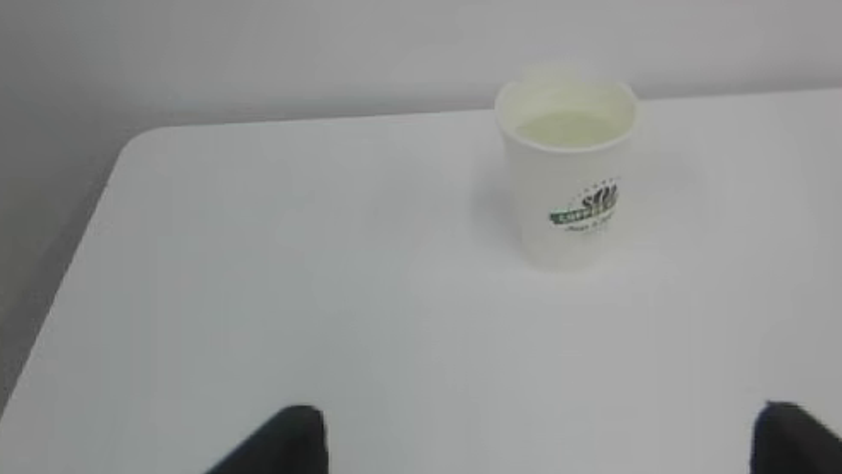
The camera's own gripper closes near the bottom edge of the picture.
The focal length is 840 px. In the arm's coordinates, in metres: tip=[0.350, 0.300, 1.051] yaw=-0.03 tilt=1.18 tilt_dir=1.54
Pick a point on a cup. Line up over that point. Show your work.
Cup: at (569, 168)
Spot straight below the gripper: below the picture
Error right in the picture ≈ 0.023 m
Error up in the picture ≈ 0.308 m
Picture right, in the arm's axes = (cos(yaw), sin(yaw)) = (cos(-0.03), sin(-0.03)) = (1.000, -0.030)
Picture up, in the arm's axes = (-sin(yaw), cos(yaw)) = (0.030, 1.000)
Move = error right · picture right + error up · picture up = 0.023 · (1.000, -0.030) + 0.308 · (0.030, 1.000) = (0.032, 0.307) m
Target = tip + move = (0.350, 0.300) + (0.032, 0.307) = (0.382, 0.607) m
Distance to move = √(0.032² + 0.307²) = 0.309 m
Lined up to begin with (within 0.02 m)? 0.309 ≥ 0.02, so no
